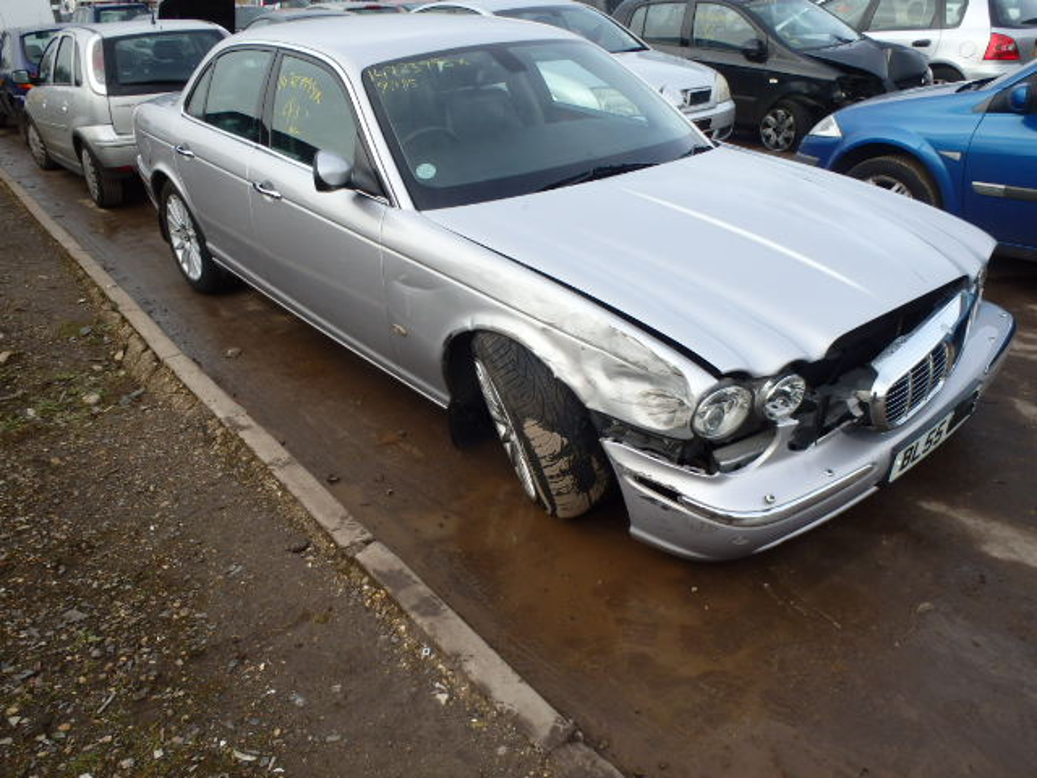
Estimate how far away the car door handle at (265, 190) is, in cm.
344.3
